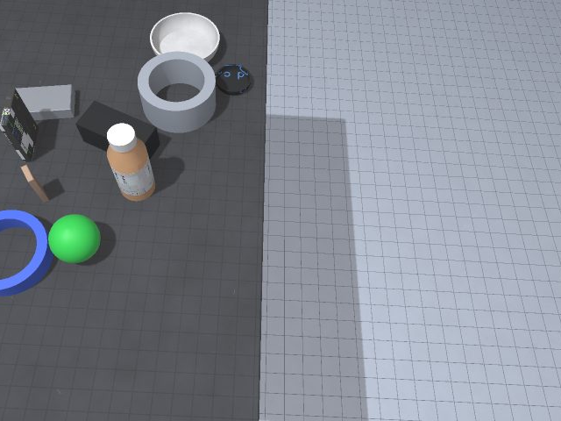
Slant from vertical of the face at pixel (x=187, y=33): 88 degrees
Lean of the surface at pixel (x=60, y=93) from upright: 90 degrees
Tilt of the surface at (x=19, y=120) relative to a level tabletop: 90 degrees
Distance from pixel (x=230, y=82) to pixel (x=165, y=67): 10 cm
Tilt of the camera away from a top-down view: 28 degrees
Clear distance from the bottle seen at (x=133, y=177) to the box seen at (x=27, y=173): 9 cm
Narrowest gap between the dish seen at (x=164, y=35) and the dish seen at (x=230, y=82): 2 cm
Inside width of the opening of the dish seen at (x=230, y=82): 5 cm
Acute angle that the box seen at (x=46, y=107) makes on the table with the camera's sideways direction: 9 degrees
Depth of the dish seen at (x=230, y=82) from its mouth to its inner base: 1 cm
